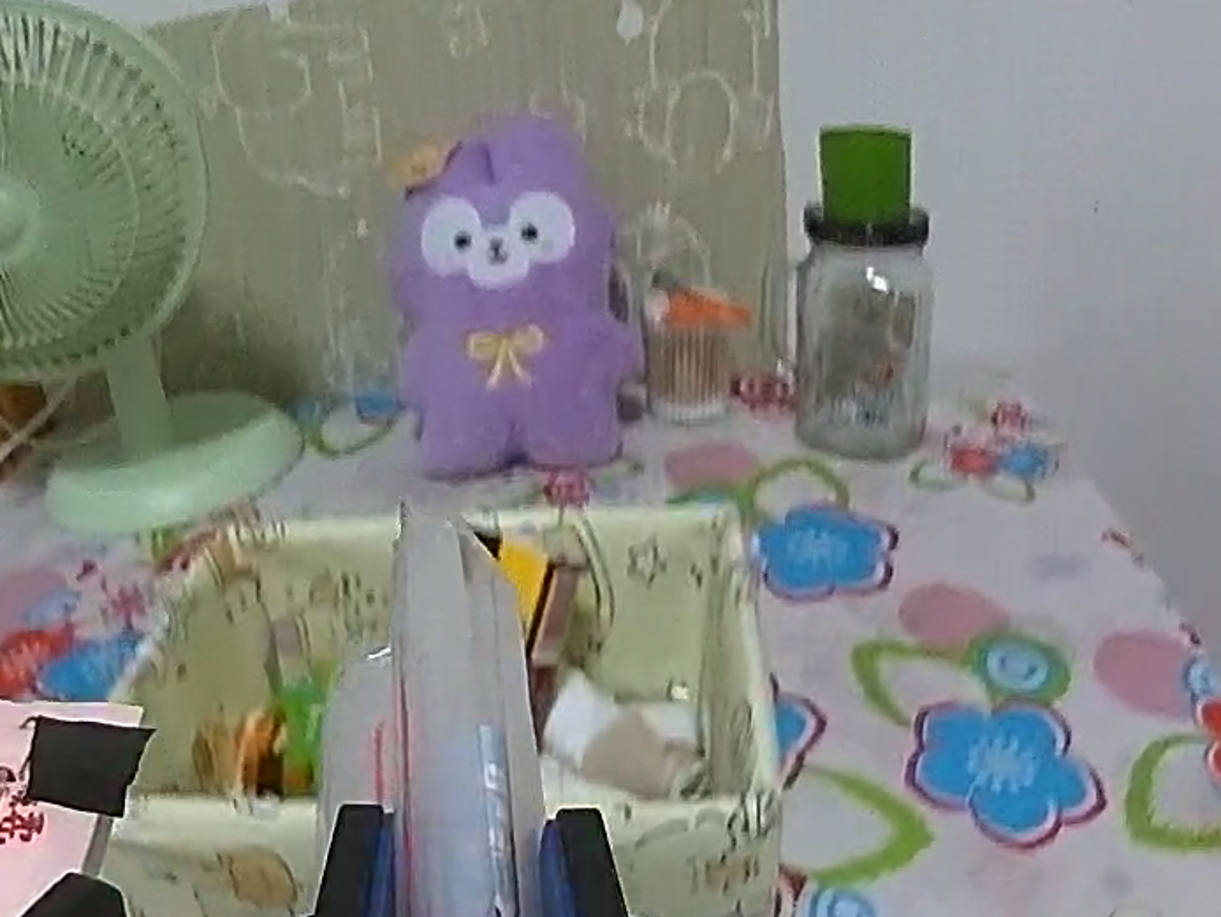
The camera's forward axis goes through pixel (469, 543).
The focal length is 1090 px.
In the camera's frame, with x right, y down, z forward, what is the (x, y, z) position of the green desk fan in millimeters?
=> (-220, -193, 479)
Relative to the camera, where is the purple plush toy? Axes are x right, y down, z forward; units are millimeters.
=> (30, -122, 601)
